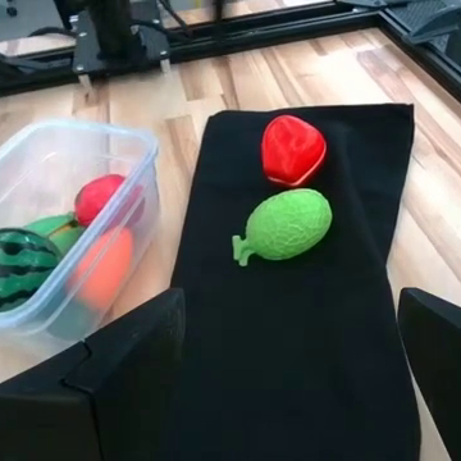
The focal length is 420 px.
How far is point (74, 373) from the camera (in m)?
0.063
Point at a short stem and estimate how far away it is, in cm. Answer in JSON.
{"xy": [245, 250], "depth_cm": 31.8}
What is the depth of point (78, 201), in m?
0.321
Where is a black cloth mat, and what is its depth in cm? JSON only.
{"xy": [288, 319], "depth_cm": 28.8}
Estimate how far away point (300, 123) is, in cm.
36.2
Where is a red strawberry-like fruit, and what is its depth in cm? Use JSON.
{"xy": [292, 146], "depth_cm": 35.9}
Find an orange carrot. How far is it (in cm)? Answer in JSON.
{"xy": [109, 268], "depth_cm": 28.9}
